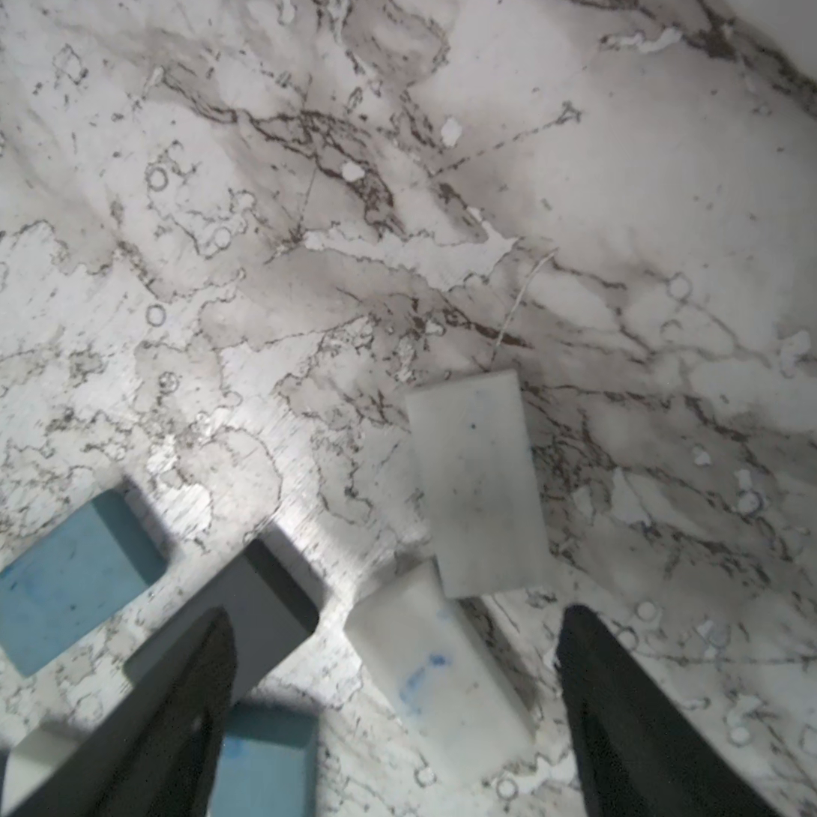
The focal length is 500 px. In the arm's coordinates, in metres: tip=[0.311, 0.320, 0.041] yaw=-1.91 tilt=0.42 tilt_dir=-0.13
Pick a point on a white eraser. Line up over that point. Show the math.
White eraser: at (431, 668)
Spot straight below the gripper: (413, 579)
Gap right in the picture ≈ 0.005 m
Gap up in the picture ≈ -0.020 m
Picture right, in the arm's axes = (cos(yaw), sin(yaw)) = (cos(-1.91), sin(-1.91)) = (-0.333, -0.943)
Picture up, in the arm's axes = (-sin(yaw), cos(yaw)) = (0.943, -0.333)
Move = gap right × picture right + gap up × picture up = 0.005 × (-0.333, -0.943) + (-0.020) × (0.943, -0.333) = (-0.021, 0.002) m
Goal = tip + move = (0.311, 0.320) + (-0.021, 0.002) = (0.290, 0.322) m
Distance to move = √((-0.021)² + 0.002²) = 0.021 m
Already lined up (within 0.02 m)? 0.021 ≥ 0.02, so no
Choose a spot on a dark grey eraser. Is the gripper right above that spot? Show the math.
Dark grey eraser: at (244, 605)
Spot straight below the gripper: (413, 579)
Gap right in the picture ≈ -0.041 m
Gap up in the picture ≈ -0.008 m
Picture right, in the arm's axes = (cos(yaw), sin(yaw)) = (cos(-1.91), sin(-1.91)) = (-0.333, -0.943)
Picture up, in the arm's axes = (-sin(yaw), cos(yaw)) = (0.943, -0.333)
Move = gap right × picture right + gap up × picture up = -0.041 × (-0.333, -0.943) + (-0.008) × (0.943, -0.333) = (0.006, 0.041) m
Goal = tip + move = (0.311, 0.320) + (0.006, 0.041) = (0.317, 0.361) m
Distance to move = √(0.006² + 0.041²) = 0.041 m
Lined up (within 0.02 m)? 0.041 ≥ 0.02, so no
